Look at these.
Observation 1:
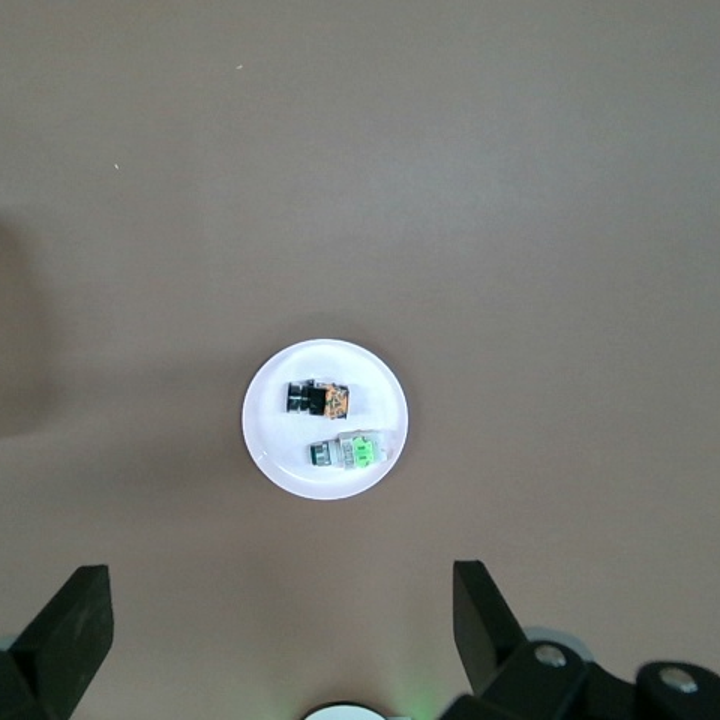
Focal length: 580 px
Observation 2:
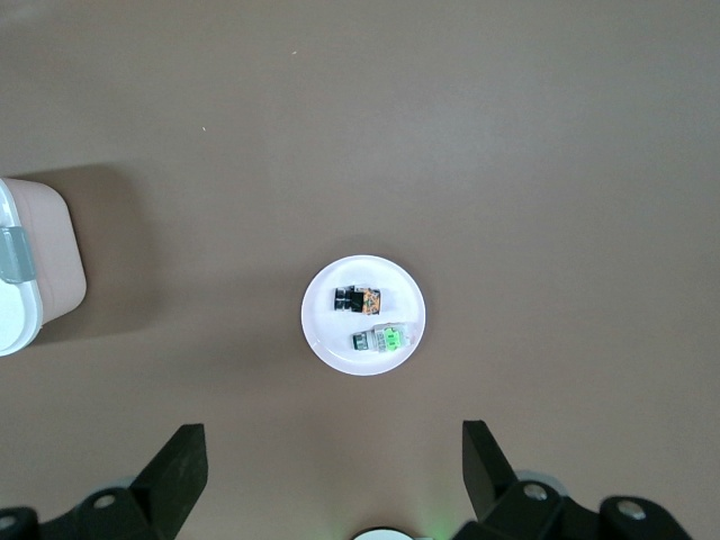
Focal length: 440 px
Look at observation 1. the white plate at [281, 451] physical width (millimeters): 187
